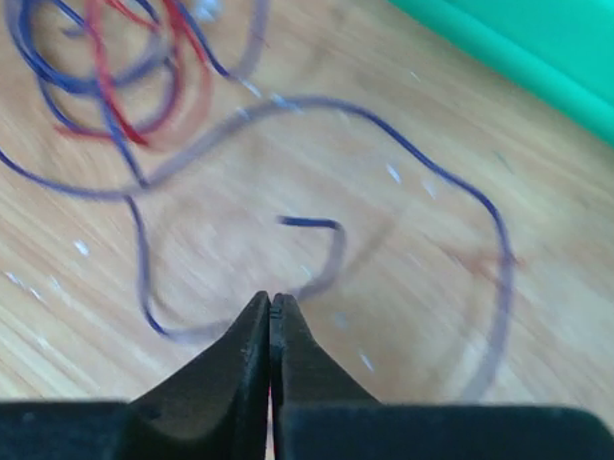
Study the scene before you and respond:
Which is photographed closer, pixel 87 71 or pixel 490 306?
pixel 490 306

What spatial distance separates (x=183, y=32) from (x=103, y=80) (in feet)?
0.099

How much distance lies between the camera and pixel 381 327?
6.49 inches

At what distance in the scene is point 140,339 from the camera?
176 millimetres

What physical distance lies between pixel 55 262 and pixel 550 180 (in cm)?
15.2

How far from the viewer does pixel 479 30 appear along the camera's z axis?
132 mm

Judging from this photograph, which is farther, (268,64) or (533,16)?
(268,64)

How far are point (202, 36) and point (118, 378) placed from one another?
109 millimetres

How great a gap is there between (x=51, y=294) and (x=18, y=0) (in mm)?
98

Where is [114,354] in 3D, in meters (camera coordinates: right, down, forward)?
(-0.060, 0.039, 0.177)

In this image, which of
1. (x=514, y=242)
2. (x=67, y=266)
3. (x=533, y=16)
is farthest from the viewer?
(x=67, y=266)

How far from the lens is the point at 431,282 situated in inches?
6.43

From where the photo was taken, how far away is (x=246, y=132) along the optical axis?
174 mm

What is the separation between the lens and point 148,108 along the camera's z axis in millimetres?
180

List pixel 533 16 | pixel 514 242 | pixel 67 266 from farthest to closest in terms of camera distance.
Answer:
pixel 67 266
pixel 514 242
pixel 533 16

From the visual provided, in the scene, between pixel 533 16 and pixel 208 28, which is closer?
pixel 533 16

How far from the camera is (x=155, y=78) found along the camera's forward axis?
18.0 centimetres

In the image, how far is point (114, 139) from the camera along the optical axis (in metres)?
0.181

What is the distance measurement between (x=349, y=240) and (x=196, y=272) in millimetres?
47

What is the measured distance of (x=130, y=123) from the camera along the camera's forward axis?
180mm

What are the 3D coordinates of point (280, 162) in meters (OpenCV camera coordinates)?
(-0.008, -0.020, 0.172)

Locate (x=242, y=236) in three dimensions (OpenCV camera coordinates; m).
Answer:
(-0.020, 0.002, 0.173)
